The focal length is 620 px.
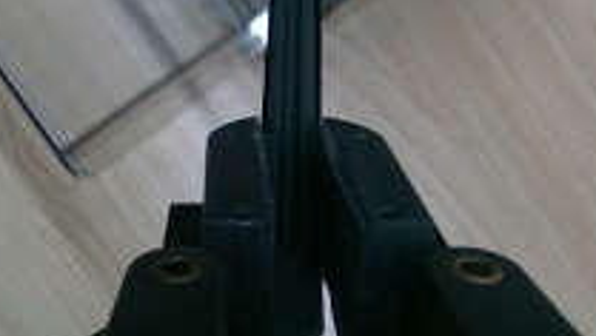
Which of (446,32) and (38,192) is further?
(446,32)

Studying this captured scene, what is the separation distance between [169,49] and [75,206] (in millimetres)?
70

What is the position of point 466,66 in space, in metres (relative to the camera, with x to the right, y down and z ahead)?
(0.071, -0.043, 0.270)

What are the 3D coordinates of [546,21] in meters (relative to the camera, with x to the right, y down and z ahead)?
(0.108, -0.065, 0.280)

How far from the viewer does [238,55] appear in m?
0.245

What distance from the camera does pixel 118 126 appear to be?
9.16 inches

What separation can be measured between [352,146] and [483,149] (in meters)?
0.189

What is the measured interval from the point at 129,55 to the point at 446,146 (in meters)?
0.135

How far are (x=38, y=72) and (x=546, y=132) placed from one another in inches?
8.35

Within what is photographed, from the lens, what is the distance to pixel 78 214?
0.747 feet

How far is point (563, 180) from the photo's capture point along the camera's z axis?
278 mm

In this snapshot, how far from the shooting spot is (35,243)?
8.80 inches

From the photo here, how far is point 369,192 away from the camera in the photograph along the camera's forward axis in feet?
0.269

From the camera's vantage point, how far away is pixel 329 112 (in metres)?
0.254

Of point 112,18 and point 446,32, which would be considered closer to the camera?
point 112,18

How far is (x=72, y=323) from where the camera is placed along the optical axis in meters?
0.226

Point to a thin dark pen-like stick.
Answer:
(292,58)
